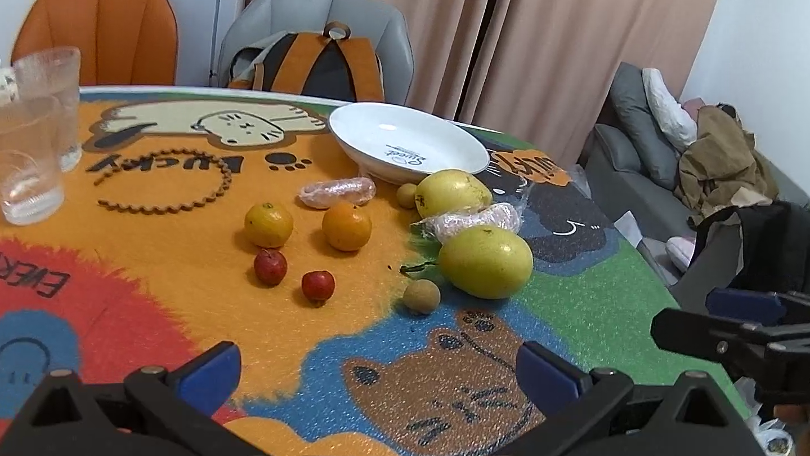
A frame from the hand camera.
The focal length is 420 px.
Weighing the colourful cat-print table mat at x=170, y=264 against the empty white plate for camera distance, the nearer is the colourful cat-print table mat.
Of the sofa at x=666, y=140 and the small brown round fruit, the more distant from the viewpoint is the sofa.
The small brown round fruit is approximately 0.03 metres in width.
